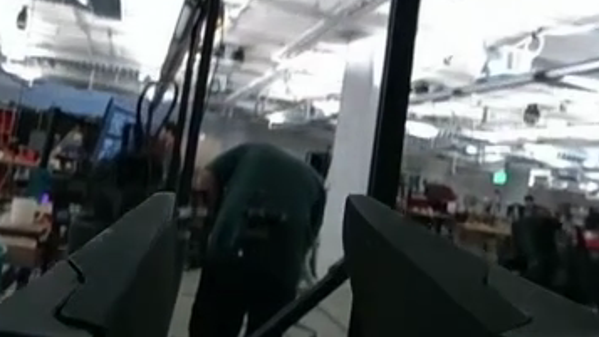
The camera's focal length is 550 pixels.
distance from camera to the spot at pixel <445, 257>	8.2 cm
depth gap the spot at pixel <312, 81> vs the spot at pixel <391, 248>	552.2 cm
the spot at pixel <376, 134> vs the spot at pixel <98, 321> depth delta	76.6 cm
camera depth of the spot at pixel <440, 29>	504.2 cm
measured distance the spot at pixel <312, 81> to the spot at pixel <98, 321>	562.6 cm
the spot at pixel <391, 248> distance from the spot at pixel <351, 128>	501.9 cm
